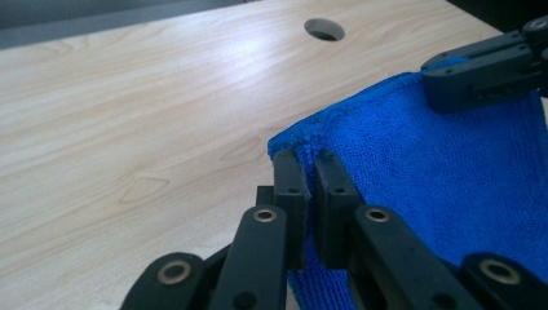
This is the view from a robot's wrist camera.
ok so the spot at column 421, row 217 and the spot at column 339, row 43, which one is further away from the camera in this shot spot at column 339, row 43
Tell me how far into the scene the spot at column 98, row 154 sits, measured from the camera. Give it in millimeters. Number only. 191
Range to the spot at column 154, row 40? Give it in millimeters. Number only. 273
Can you measure the spot at column 322, row 141 to the spot at column 421, row 217? Give it in millimeters. Number only. 64
